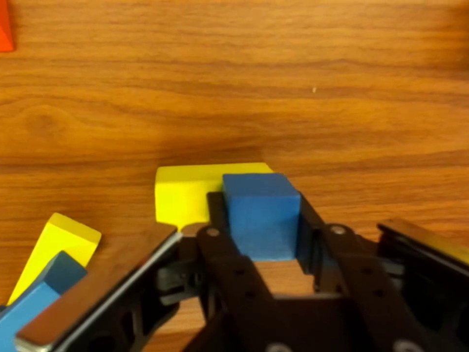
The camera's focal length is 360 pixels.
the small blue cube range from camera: 143mm
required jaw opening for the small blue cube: 29mm
